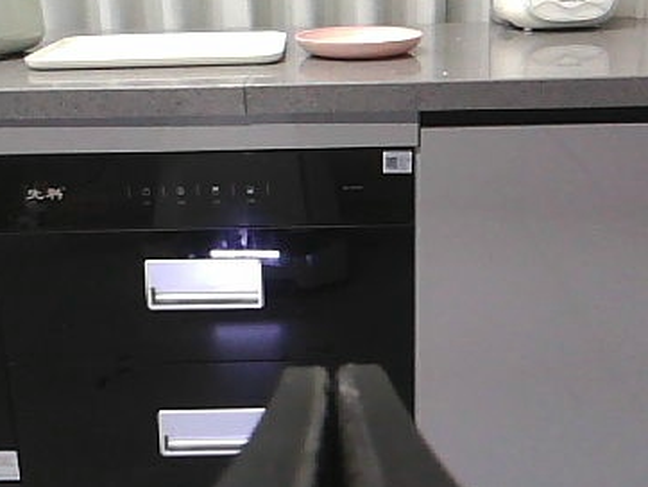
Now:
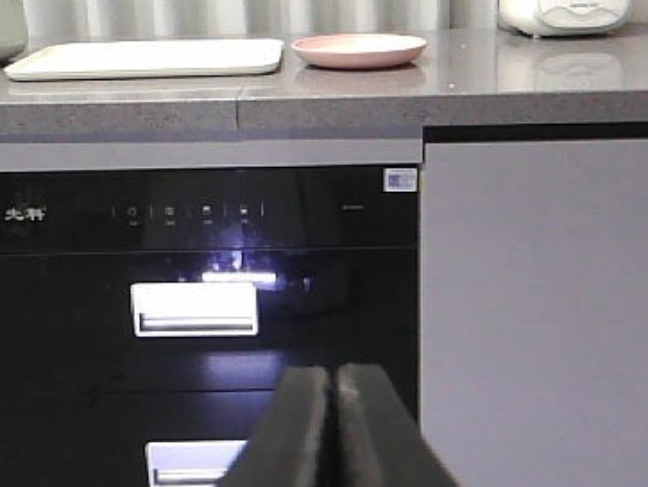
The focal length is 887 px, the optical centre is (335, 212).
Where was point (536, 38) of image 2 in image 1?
[527, 31]
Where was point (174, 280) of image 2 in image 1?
[184, 256]
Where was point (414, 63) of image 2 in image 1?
[410, 53]
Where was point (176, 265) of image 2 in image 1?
[186, 243]
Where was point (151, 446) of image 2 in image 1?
[162, 414]
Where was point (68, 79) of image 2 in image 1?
[85, 68]
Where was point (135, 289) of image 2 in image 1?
[147, 264]
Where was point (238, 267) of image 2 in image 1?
[245, 244]
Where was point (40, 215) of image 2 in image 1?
[59, 195]
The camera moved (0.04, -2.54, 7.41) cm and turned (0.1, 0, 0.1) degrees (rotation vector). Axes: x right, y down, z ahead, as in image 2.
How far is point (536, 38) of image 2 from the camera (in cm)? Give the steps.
Same point in image 1: (527, 31)
Lens distortion: small
Corrected for the turn = (527, 31) rotated by (-0.1, 0, -0.1) degrees = (527, 32)
Disparity in x = 527 − 536 = -9 px, too small to triangulate
Depth by eye ≈ 150.1 cm
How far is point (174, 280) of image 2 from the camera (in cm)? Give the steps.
Same point in image 1: (184, 256)
Lens distortion: small
Corrected for the turn = (184, 256) rotated by (-0.1, 0, -0.1) degrees = (184, 258)
Disparity in y = 258 − 280 = -22 px
Pixels from centre = 258 − 212 = 46 px
Depth = (focal length × move down − pixels from centre × move ahead) / disparity = (887 × (-2.54) − 46 × 7.41) / (-22) = (-2252.98 − 340.86) / (-22) = -2593.84 / (-22) = 117.9 cm
